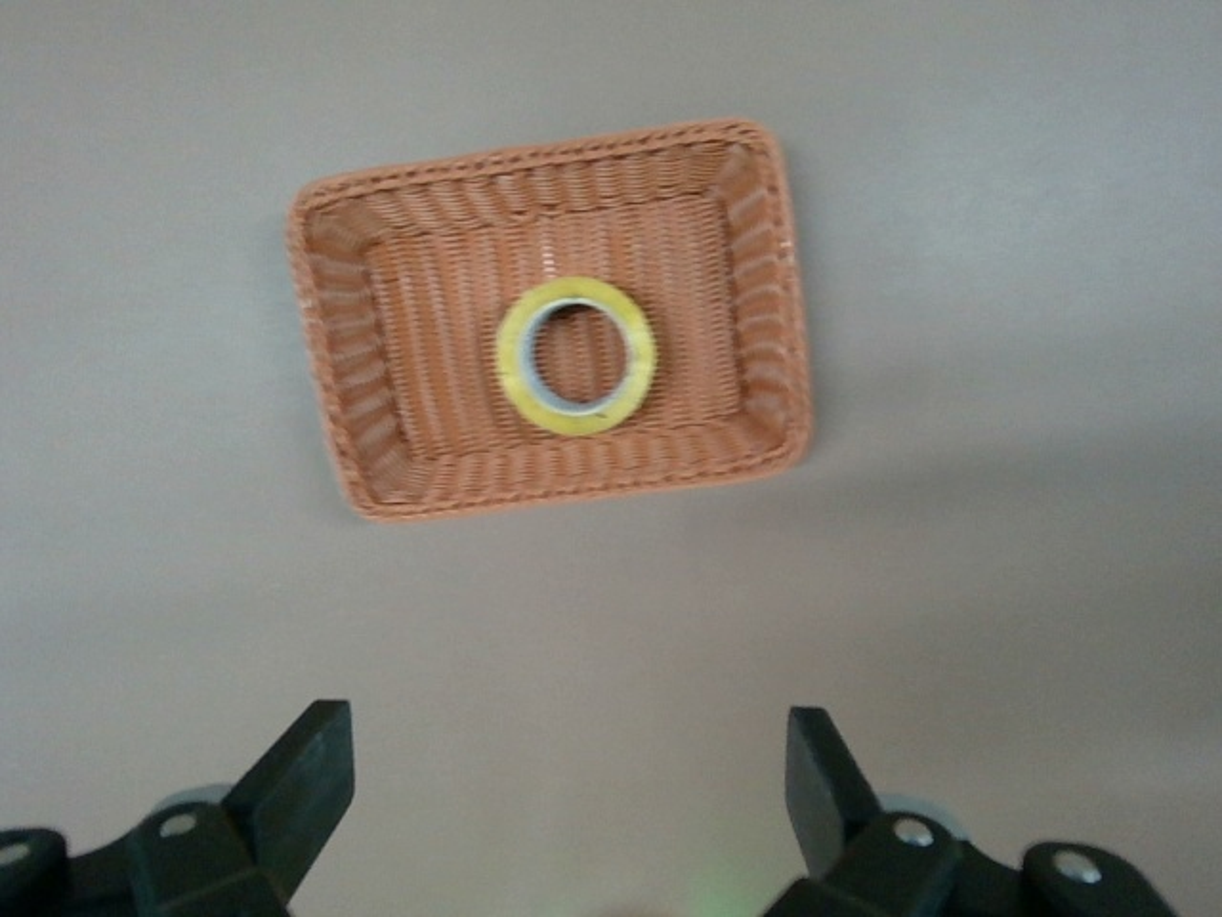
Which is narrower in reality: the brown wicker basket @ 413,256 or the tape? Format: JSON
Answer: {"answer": "tape"}
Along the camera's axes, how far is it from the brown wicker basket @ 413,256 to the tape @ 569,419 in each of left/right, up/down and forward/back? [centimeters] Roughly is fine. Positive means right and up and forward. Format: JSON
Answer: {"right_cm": 12, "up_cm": -13, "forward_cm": -3}
